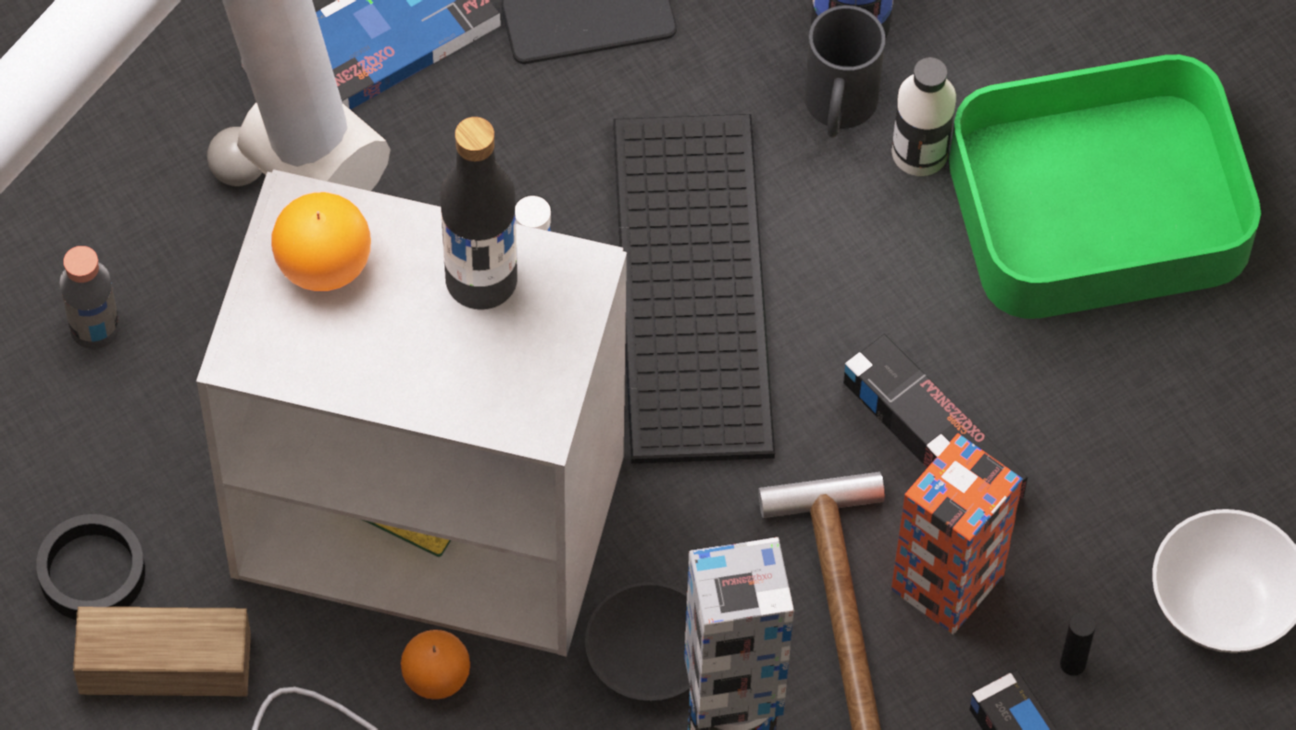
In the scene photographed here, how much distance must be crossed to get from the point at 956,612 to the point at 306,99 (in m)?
0.72

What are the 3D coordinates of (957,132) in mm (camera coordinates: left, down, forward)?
(-286, -214, 4005)

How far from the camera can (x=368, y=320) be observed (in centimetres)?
355.6

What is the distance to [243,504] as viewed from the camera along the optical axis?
380.3 cm

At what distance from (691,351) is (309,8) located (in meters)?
0.56

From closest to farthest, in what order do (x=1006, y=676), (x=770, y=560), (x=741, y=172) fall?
(x=770, y=560) < (x=1006, y=676) < (x=741, y=172)

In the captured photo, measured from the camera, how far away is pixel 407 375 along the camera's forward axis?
3.53 meters

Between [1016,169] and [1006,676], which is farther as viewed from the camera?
[1016,169]

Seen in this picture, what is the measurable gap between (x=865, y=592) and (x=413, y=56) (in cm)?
68.5

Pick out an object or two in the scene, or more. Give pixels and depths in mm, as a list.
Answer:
- mug (843, 68): 3995 mm
- bowl (641, 641): 3832 mm

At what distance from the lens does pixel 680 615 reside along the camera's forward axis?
3.84 metres

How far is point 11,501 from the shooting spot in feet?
12.77

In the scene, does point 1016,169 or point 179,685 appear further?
point 1016,169

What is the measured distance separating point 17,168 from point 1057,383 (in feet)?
3.44

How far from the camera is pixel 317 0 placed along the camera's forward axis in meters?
4.15

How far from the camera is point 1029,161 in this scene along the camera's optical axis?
4068 millimetres

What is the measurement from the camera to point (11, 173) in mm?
3405

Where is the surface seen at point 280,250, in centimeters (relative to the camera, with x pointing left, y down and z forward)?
(29.8, -9.3, 352.2)
